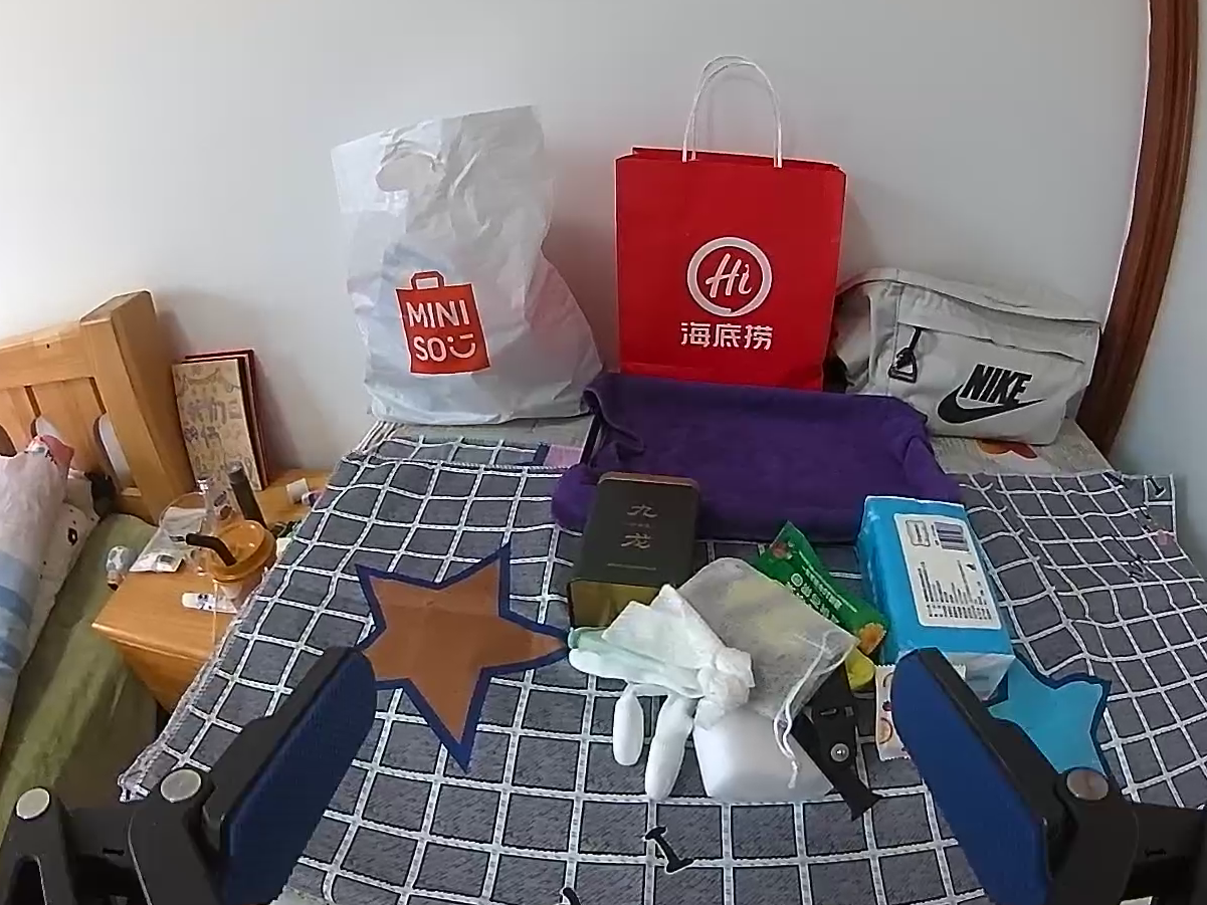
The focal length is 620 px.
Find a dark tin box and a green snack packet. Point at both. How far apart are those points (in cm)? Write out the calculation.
Dark tin box: at (634, 542), depth: about 41.2 cm
Green snack packet: at (810, 578), depth: about 43.0 cm
Gap in the image plane: about 13.0 cm
Depth gap = 43.0 - 41.2 = 1.8 cm
Distance = sqrt(gap in the image plane^2 + depth gap^2) = sqrt(13.0^2 + 1.8^2) = 13.1 cm
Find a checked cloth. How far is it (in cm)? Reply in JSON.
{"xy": [463, 824], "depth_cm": 30.2}
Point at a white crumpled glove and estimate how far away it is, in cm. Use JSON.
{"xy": [664, 643], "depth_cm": 34.2}
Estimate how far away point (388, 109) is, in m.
0.596
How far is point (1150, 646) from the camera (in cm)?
38.4
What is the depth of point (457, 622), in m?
0.426
